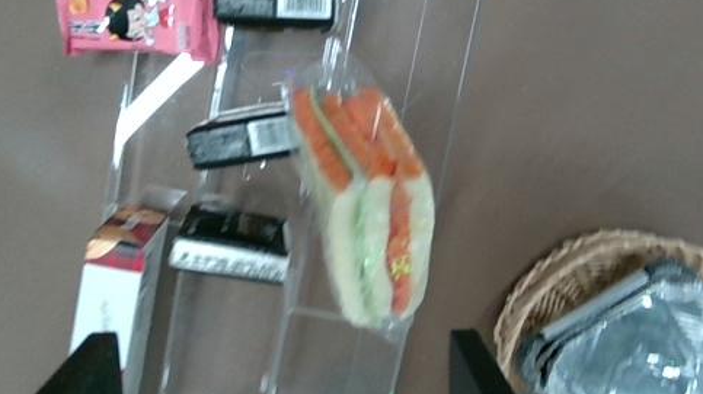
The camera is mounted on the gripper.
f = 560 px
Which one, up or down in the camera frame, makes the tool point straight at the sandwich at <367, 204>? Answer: Up.
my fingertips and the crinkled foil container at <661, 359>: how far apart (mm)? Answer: 443 mm.
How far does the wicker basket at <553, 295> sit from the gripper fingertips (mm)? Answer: 391 mm.
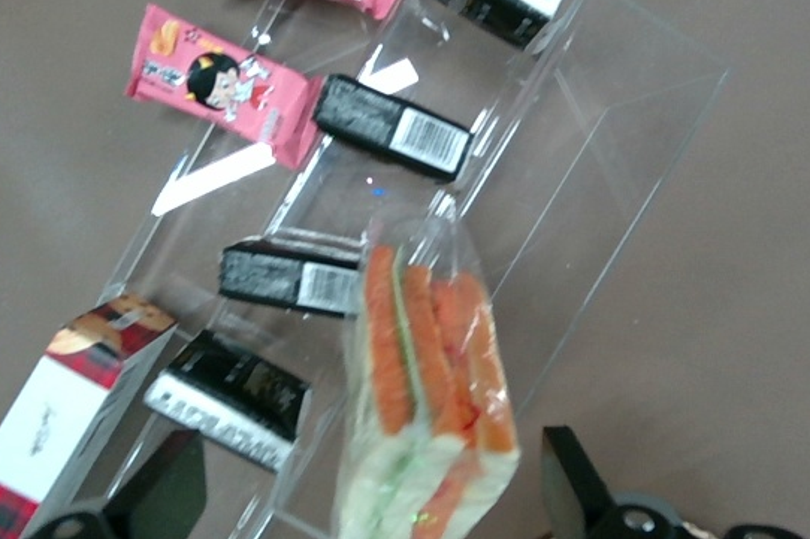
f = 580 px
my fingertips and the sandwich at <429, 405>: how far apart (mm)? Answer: 21 mm.
